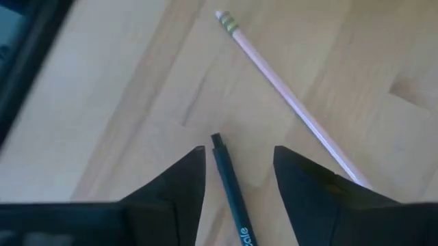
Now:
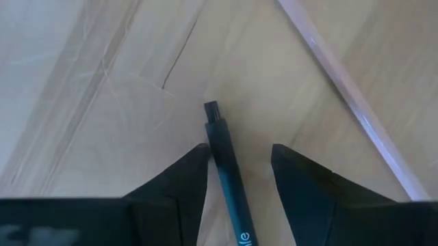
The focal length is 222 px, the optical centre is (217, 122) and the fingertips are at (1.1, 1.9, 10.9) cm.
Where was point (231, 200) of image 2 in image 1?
[233, 204]
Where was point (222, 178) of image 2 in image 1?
[226, 189]
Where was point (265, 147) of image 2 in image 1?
[256, 163]
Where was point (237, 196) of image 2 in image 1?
[237, 199]
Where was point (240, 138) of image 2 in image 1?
[237, 158]
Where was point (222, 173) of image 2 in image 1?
[226, 184]
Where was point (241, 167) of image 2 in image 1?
[239, 180]
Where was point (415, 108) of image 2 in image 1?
[362, 132]
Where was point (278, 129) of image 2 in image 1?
[264, 150]
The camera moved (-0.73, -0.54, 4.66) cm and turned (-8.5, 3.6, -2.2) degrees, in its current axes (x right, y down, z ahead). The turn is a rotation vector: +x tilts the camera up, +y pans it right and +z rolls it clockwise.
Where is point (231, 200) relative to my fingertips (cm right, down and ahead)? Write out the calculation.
In image 1: (233, 204)
Lens distortion: small
Without the rotation = (233, 204) rotated by (8.5, -3.6, 2.2) degrees = (216, 168)
Disparity in y = 168 − 200 = -32 px
Pixels from centre = 168 − 122 = 46 px
Depth = (focal length × move down − pixels from centre × move ahead) ÷ disparity = (222 × (-0.54) − 46 × 4.66) ÷ (-32) = (-119.88 − 214.36) ÷ (-32) = -334.24 ÷ (-32) = 10.4 cm
Right of the camera = (x − centre x) × depth ÷ focal length = (231 − 217) × 10.4 ÷ 222 = 0.7 cm
Down from the camera = (y − centre y) × depth ÷ focal length = (200 − 122) × 10.4 ÷ 222 = 3.7 cm
Offset = (right, down, depth) − fingertips = (0.7, 3.7, 10.4) − (1.1, 1.9, 10.9) = (-0.4, 1.8, -0.5) cm
Between the fingers? maybe
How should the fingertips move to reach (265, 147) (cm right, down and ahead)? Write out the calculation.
In image 1: (256, 163)
Lens distortion: small
Without the rotation = (256, 163) rotated by (8.5, -3.6, 2.2) degrees = (240, 131)
Disparity in x = 240 − 265 = -25 px
Pixels from centre = 240 − 217 = 23 px
Depth = (focal length × move right − pixels from centre × move ahead) ÷ disparity = (222 × (-0.73) − 23 × 4.66) ÷ (-25) = (-162.06 − 107.18) ÷ (-25) = -269.24 ÷ (-25) = 10.8 cm
Right of the camera = (x − centre x) × depth ÷ focal length = (265 − 217) × 10.8 ÷ 222 = 2.3 cm
Down from the camera = (y − centre y) × depth ÷ focal length = (147 − 122) × 10.8 ÷ 222 = 1.2 cm
Offset = (right, down, depth) − fingertips = (2.3, 1.2, 10.8) − (1.1, 1.9, 10.9) = (1.2, -0.7, -0.1) cm
Between the fingers? yes
